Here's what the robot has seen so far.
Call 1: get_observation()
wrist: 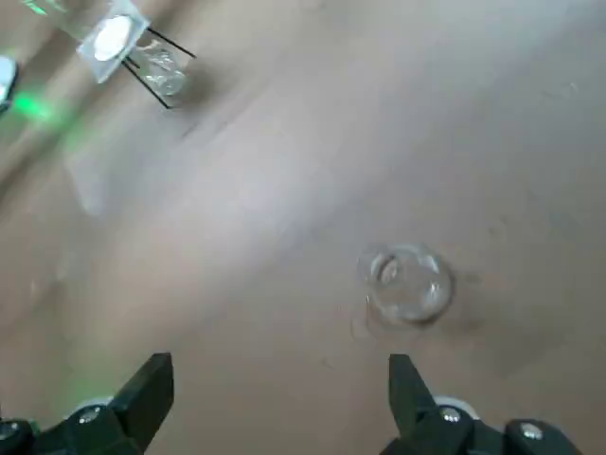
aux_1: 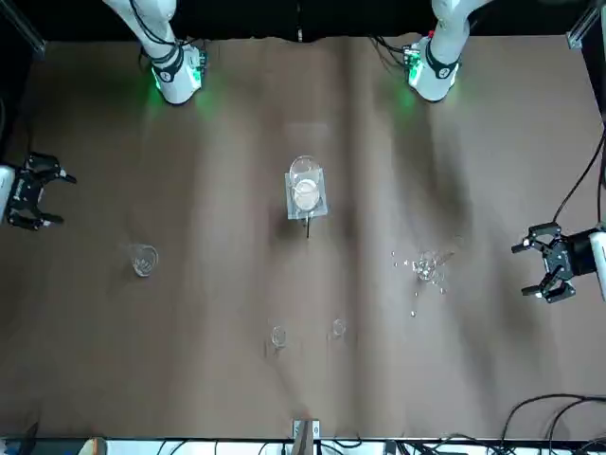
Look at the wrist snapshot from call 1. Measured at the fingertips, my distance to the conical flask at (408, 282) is three hundred eight millimetres.
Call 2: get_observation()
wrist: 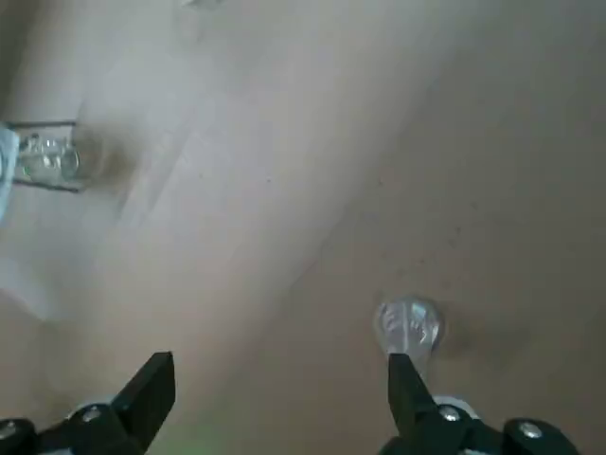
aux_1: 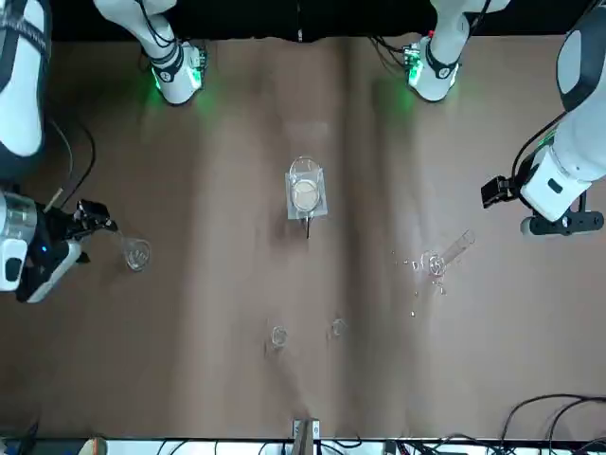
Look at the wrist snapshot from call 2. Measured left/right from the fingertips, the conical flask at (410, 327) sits one hundred fifty-five millimetres to the right.
